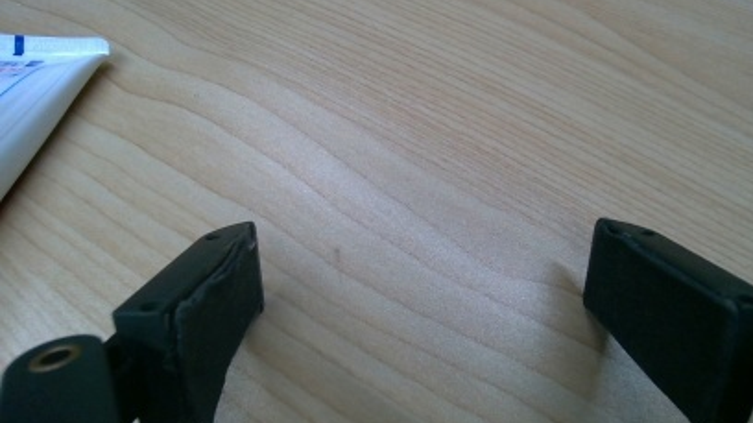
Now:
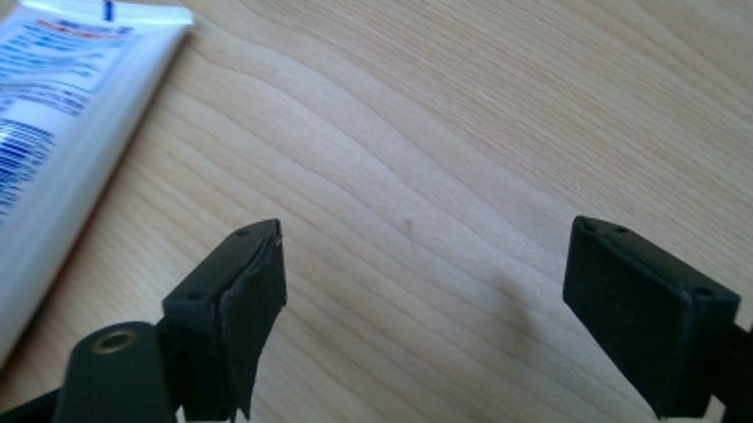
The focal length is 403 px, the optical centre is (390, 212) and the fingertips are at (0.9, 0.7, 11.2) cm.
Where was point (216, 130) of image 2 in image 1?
[125, 161]
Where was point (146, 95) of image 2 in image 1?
[46, 126]
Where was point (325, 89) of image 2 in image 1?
[250, 113]
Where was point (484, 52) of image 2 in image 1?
[424, 67]
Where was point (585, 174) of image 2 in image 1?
[541, 185]
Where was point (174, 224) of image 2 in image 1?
[62, 267]
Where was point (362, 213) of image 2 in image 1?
[283, 242]
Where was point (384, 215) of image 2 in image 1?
[308, 243]
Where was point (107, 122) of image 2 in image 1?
out of view
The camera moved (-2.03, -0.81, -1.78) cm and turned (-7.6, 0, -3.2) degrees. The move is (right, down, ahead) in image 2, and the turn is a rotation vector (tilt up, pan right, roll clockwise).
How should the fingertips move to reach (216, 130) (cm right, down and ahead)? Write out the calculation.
Match in image 1: (125, 161)
Lens distortion: small
Without the rotation = (125, 161) rotated by (7.6, 0, 3.2) degrees = (122, 90)
Shift in x = 122 - 216 = -94 px
Pixels from centre = 122 - 390 = -268 px
Depth = (focal length * move right - pixels from centre * move ahead) / shift = (403 * (-2.03) - (-268) * (-1.78)) / (-94) = (-818.09 - 477.04) / (-94) = -1295.13 / (-94) = 13.8 cm
Right of the camera = (x - centre x) * depth / focal length = (216 - 390) * 13.8 / 403 = -6.0 cm
Down from the camera = (y - centre y) * depth / focal length = (130 - 212) * 13.8 / 403 = -2.8 cm
From the fingertips = (right, down, depth) - fingertips = (-6.0, -2.8, 13.8) - (0.9, 0.7, 11.2) = (-6.9, -3.5, 2.6) cm
Between the fingers? no
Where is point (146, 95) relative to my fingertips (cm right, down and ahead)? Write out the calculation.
Match in image 1: (46, 126)
Lens distortion: small
Without the rotation = (46, 126) rotated by (7.6, 0, 3.2) degrees = (39, 48)
Shift in x = 39 - 146 = -107 px
Pixels from centre = 39 - 390 = -351 px
Depth = (focal length * move right - pixels from centre * move ahead) / shift = (403 * (-2.03) - (-351) * (-1.78)) / (-107) = (-818.09 - 624.78) / (-107) = -1442.87 / (-107) = 13.5 cm
Right of the camera = (x - centre x) * depth / focal length = (146 - 390) * 13.5 / 403 = -8.2 cm
Down from the camera = (y - centre y) * depth / focal length = (95 - 212) * 13.5 / 403 = -3.9 cm
From the fingertips = (right, down, depth) - fingertips = (-8.2, -3.9, 13.5) - (0.9, 0.7, 11.2) = (-9.1, -4.6, 2.3) cm
Between the fingers? no
